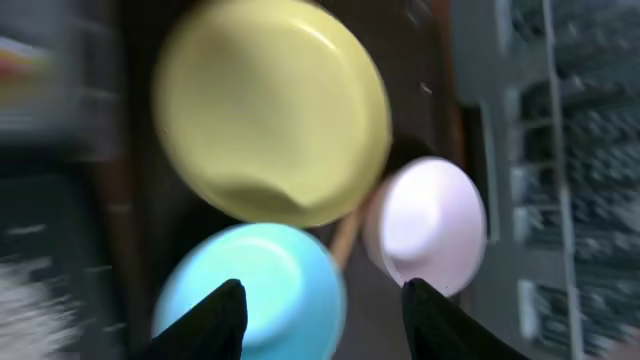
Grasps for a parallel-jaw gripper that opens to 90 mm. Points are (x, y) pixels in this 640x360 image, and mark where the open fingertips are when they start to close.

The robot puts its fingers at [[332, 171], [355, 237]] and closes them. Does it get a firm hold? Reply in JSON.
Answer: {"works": false, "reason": "finger_hits_object"}

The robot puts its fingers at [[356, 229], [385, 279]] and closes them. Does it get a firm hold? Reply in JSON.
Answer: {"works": false, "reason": "finger_hits_object"}

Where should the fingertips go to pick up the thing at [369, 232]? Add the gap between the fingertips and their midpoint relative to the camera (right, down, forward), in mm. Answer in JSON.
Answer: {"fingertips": [[426, 243], [447, 296]], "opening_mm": 59, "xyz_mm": [109, 86, 309]}

